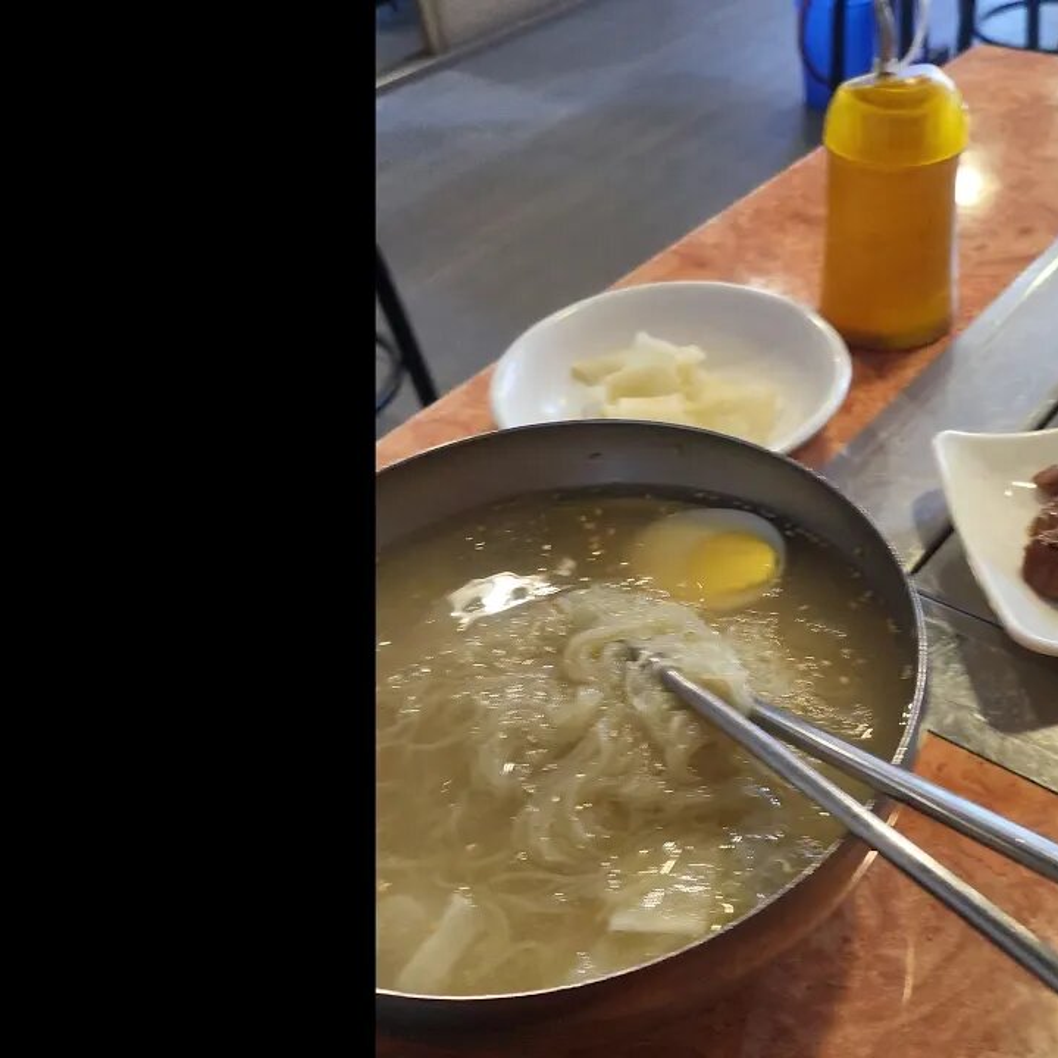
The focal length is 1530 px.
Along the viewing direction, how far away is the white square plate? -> 557mm
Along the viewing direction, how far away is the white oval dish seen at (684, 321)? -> 687mm
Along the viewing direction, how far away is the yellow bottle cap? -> 630mm
